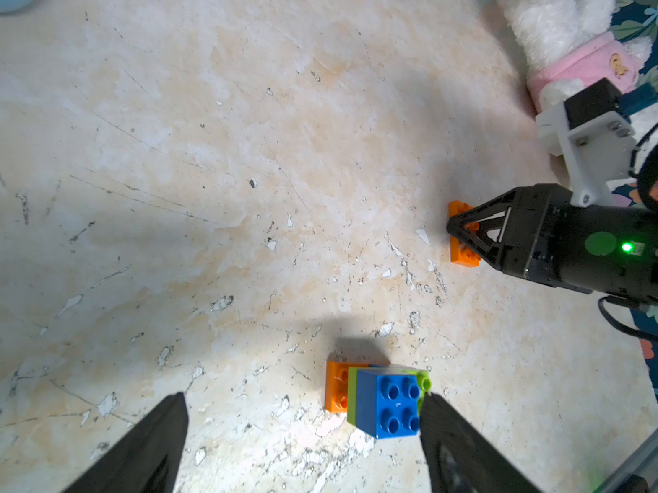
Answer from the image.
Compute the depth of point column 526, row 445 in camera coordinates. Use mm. That's 312 mm.
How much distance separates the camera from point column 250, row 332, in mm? The depth is 189 mm.
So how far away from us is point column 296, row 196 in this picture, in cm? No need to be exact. 23 cm.
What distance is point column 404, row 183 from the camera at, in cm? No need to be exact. Its depth is about 29 cm.
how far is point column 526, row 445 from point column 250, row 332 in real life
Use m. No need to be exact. That's roughly 0.32 m.
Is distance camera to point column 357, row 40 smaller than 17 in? yes
